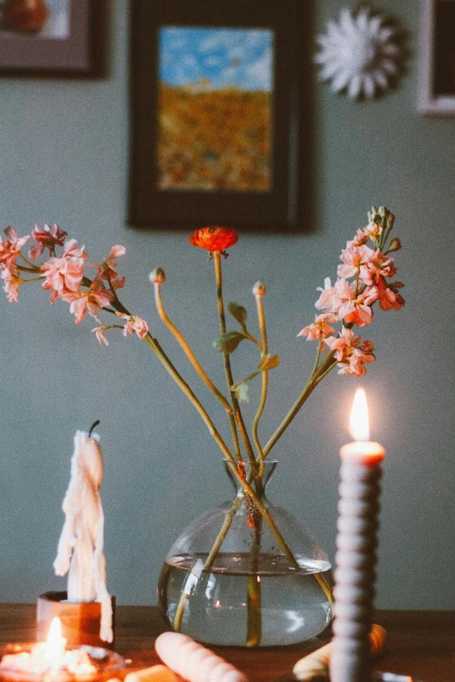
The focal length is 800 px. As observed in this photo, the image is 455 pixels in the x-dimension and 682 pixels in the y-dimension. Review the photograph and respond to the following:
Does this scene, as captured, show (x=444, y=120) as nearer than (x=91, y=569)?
No

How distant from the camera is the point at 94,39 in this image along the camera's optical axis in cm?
140

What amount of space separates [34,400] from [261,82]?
686mm

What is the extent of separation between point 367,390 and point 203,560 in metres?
0.61

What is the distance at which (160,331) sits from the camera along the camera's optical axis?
1.39 m

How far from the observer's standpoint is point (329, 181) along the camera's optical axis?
55.7 inches

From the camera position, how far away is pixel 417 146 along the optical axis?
1.42 m

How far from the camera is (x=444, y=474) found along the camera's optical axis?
1.41 m

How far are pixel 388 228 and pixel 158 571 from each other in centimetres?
77

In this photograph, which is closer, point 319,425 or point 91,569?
point 91,569

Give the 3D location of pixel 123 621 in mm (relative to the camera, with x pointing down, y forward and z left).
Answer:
(374, 1064, 139)

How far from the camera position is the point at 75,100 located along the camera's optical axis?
1.41 metres

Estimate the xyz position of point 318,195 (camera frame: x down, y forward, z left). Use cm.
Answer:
(-26, 141, -16)

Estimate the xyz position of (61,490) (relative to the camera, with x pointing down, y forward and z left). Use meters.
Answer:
(0.26, 1.39, 0.29)

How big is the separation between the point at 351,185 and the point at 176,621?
84 cm

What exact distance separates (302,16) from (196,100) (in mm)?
240

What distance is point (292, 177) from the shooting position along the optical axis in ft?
4.57

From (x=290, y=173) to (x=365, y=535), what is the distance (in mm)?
894

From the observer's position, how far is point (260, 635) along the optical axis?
859 mm

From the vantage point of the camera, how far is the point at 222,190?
4.59ft

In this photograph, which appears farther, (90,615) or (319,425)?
(319,425)
